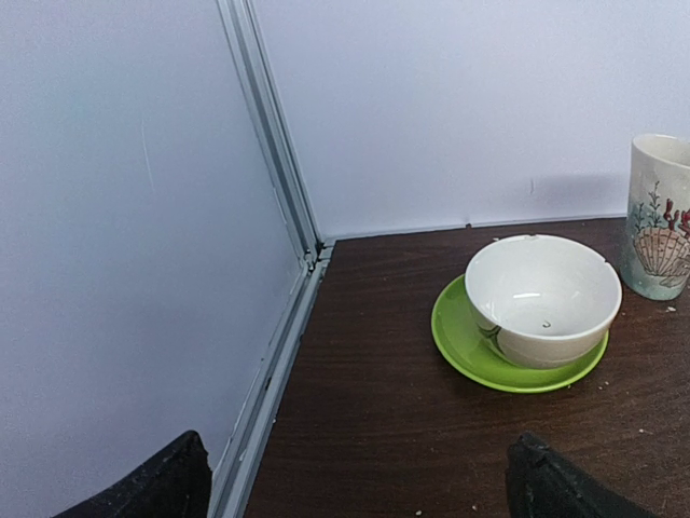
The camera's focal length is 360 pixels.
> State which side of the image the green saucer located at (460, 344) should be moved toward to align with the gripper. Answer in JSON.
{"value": "left"}
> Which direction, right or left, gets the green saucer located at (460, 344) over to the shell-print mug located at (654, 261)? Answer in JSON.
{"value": "right"}
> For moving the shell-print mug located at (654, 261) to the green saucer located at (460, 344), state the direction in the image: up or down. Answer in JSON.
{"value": "down"}
